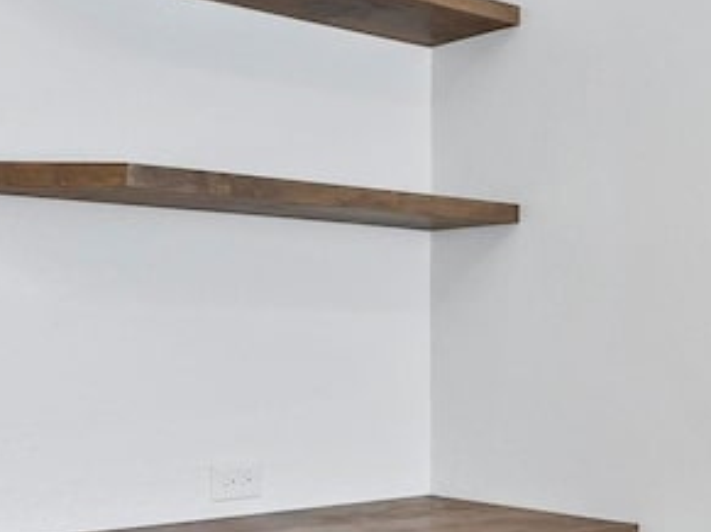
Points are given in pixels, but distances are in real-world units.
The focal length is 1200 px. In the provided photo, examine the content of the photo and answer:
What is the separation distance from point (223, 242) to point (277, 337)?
0.23 meters

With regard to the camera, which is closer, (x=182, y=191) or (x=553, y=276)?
(x=182, y=191)

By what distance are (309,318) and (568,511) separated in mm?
683

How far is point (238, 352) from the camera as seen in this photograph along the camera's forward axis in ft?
8.06

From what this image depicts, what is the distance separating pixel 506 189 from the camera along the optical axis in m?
2.59

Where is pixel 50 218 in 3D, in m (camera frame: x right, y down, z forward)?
(-0.55, -0.08, 2.23)

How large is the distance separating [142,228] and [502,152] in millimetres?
788

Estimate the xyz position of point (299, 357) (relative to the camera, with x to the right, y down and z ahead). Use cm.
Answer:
(-12, 20, 255)

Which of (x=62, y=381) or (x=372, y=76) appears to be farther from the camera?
(x=372, y=76)

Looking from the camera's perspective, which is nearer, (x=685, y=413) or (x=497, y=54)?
(x=685, y=413)

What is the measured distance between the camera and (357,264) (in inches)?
105

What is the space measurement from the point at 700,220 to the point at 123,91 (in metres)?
1.11

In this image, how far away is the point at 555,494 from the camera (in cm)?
242

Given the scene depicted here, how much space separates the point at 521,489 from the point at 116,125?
110 centimetres

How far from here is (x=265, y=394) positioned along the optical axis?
2.49 meters

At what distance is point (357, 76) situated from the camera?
2677mm

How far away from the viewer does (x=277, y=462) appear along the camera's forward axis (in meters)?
2.50

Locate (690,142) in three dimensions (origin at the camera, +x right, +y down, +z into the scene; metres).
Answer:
(0.63, -0.23, 2.21)

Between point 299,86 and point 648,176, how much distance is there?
2.54ft

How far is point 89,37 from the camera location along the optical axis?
2.31 metres

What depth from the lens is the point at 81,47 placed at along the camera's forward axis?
2.30m
